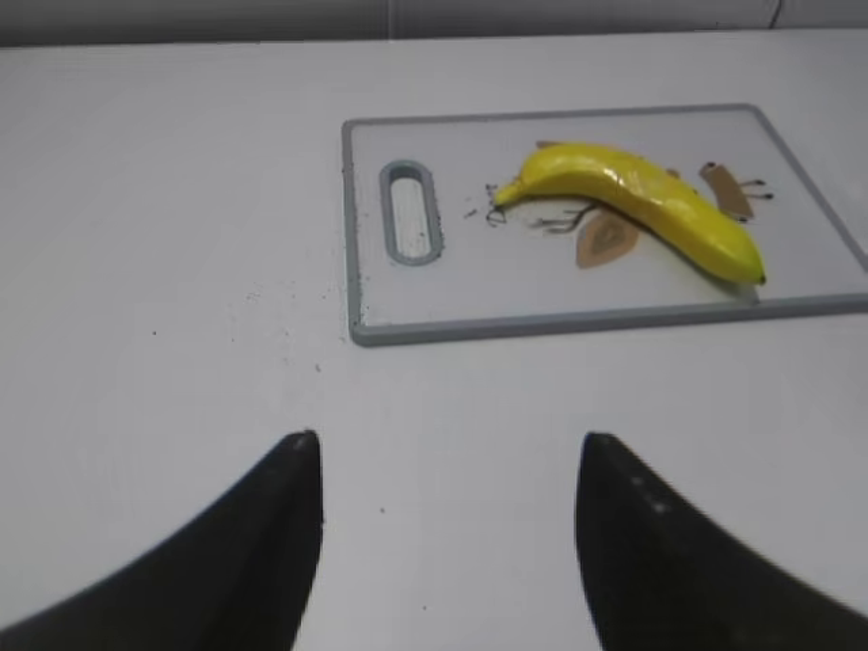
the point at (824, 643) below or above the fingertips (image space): Below.
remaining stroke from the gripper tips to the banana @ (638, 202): 14.4 inches.
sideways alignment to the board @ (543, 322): Right: 2.5 inches.
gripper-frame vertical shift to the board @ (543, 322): Down: 3.4 inches.
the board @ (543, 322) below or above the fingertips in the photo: Above.
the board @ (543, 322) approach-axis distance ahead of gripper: 11.7 inches.
